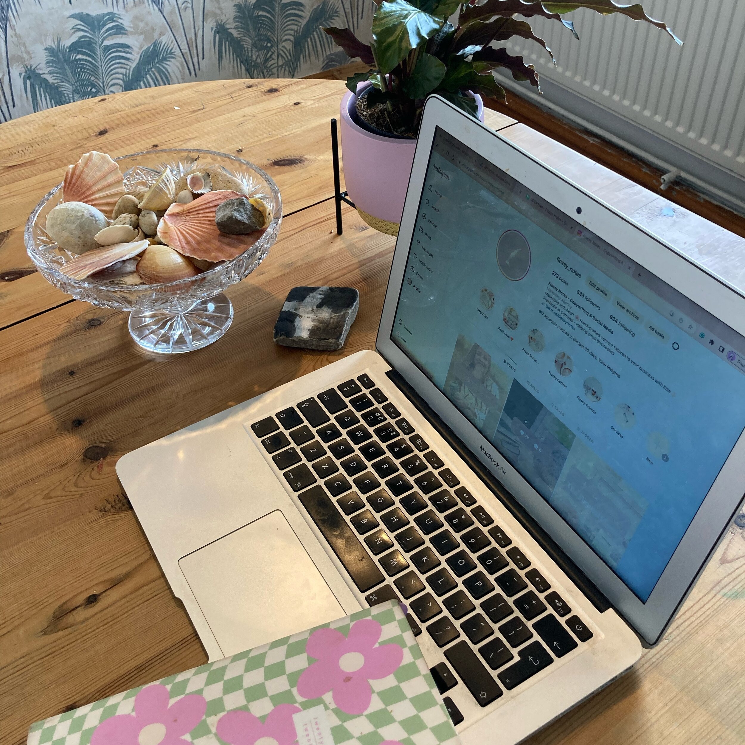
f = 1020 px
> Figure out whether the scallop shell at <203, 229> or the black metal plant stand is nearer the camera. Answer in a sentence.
The scallop shell is the nearer one.
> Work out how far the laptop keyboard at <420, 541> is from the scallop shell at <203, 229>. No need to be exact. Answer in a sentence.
My estimate is 12 in.
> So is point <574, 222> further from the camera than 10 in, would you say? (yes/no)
yes
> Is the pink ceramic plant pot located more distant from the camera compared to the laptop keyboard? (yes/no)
yes
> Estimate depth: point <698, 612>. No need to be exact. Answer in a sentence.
Point <698, 612> sits about 27 in away.
